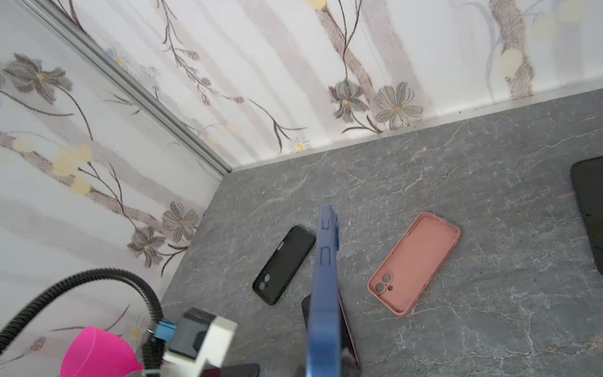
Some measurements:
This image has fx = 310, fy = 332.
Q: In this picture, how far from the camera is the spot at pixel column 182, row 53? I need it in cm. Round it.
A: 72 cm
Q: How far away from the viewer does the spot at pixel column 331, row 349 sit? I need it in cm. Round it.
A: 7 cm
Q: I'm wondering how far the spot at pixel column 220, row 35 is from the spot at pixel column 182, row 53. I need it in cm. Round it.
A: 12 cm
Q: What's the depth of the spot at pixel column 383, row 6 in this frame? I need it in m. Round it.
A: 0.51 m
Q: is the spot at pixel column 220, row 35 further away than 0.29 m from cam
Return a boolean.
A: true
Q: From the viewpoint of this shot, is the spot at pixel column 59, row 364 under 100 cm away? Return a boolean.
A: true
